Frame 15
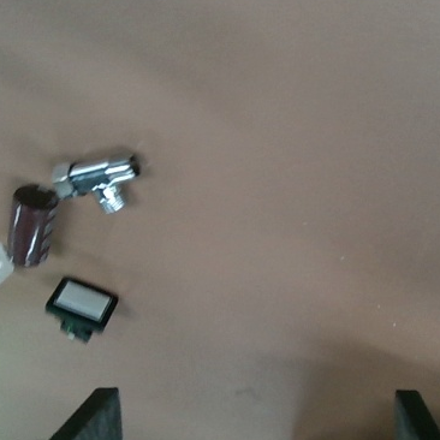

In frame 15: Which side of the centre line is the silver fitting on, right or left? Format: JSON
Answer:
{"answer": "left"}
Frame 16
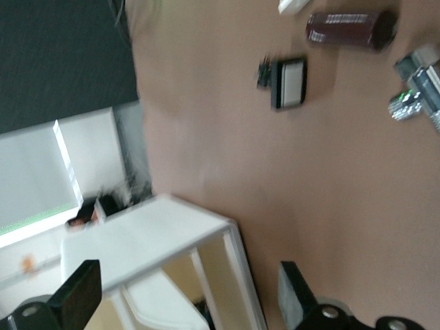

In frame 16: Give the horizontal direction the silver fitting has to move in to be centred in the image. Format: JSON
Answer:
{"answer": "left"}
